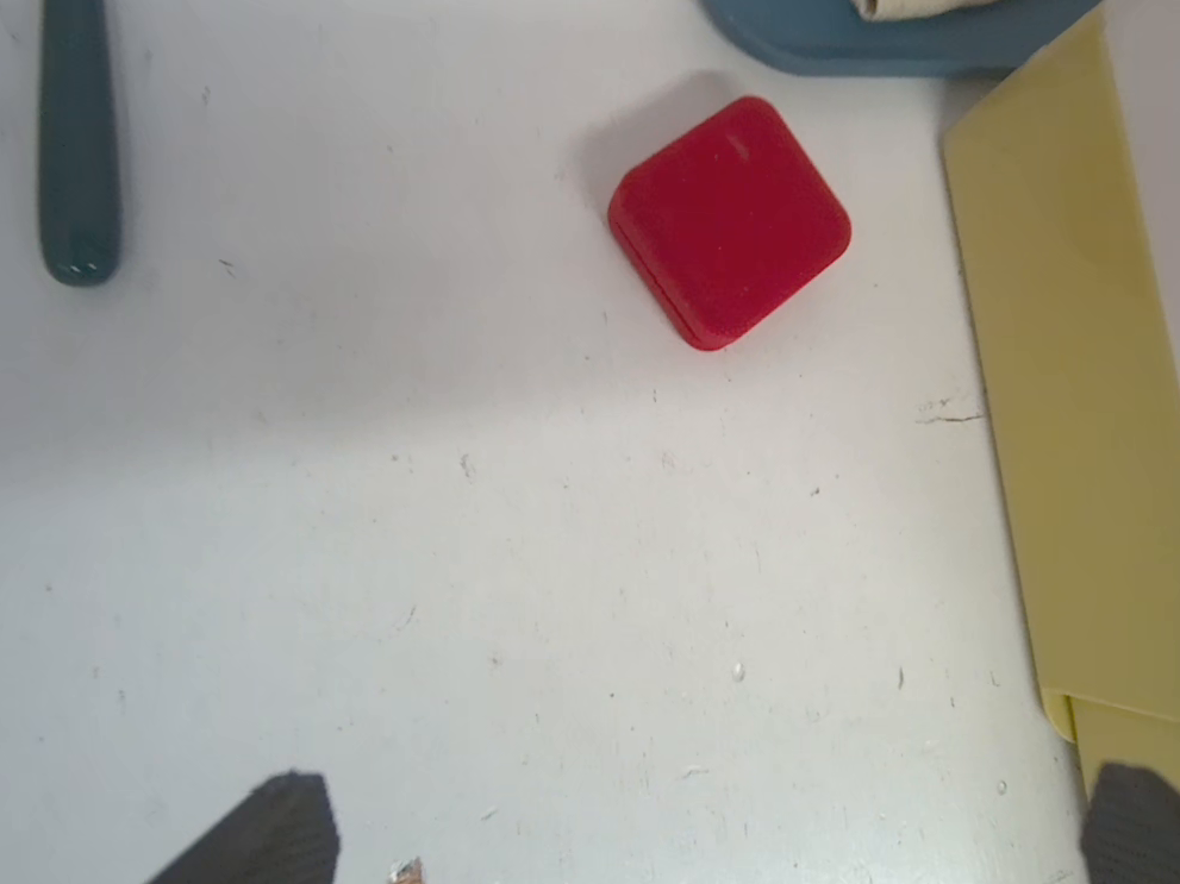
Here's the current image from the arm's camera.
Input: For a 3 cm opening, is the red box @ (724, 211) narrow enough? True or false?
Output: false
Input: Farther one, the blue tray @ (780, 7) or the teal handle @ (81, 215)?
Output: the blue tray
